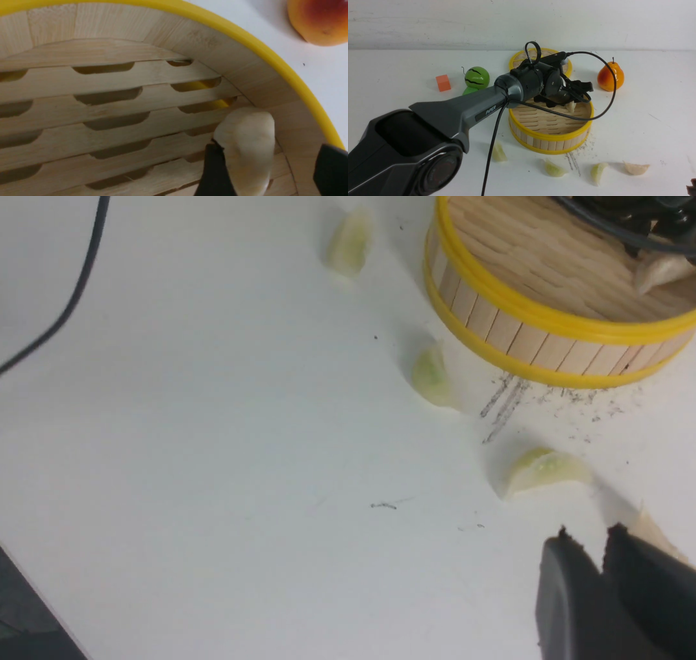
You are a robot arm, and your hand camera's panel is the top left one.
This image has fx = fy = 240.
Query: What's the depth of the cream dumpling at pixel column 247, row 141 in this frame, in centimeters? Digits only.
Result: 12.5
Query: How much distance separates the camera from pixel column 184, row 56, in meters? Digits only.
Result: 0.150
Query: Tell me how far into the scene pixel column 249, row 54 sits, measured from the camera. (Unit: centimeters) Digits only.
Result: 13.9
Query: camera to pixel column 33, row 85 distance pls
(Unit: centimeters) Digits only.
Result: 11.2
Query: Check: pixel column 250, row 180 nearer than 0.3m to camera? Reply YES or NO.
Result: YES.
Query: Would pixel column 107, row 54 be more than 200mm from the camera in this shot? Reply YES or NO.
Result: NO.
